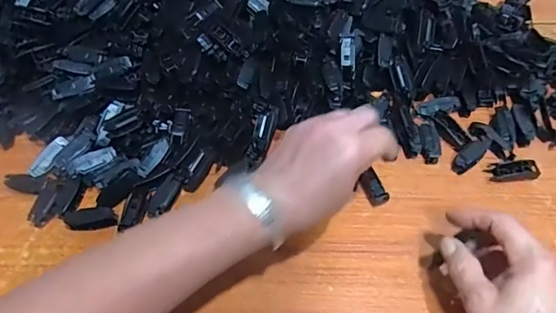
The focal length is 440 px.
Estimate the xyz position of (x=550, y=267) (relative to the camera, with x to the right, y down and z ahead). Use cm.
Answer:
(18.5, 7.6, 29.7)

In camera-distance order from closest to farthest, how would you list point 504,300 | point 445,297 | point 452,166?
1. point 504,300
2. point 445,297
3. point 452,166

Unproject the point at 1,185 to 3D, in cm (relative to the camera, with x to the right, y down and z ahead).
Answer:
(-29.3, 3.0, 46.2)

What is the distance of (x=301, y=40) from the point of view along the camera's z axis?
1.455ft

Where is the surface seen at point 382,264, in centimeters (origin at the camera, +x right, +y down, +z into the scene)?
(9.7, 9.9, 40.2)

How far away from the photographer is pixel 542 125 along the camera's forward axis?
47.4 centimetres

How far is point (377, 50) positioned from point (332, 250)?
0.228 metres

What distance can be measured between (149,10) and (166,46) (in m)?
0.058

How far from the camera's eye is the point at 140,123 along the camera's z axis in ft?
1.484

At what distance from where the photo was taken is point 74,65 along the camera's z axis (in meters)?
0.490

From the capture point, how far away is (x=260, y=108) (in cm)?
46.1

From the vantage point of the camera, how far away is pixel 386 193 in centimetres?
43.1

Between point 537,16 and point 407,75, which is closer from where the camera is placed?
point 407,75

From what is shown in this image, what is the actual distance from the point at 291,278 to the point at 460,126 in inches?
9.79

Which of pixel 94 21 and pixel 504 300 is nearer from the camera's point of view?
pixel 504 300

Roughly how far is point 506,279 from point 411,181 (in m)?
0.155

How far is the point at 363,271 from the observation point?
1.309ft

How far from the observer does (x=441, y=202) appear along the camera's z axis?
426 millimetres

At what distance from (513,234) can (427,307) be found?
10.4 cm

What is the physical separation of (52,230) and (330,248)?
0.274 meters

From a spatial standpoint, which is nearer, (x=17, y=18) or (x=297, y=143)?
(x=297, y=143)

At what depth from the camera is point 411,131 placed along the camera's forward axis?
0.460 meters

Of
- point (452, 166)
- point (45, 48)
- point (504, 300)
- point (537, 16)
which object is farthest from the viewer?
point (537, 16)
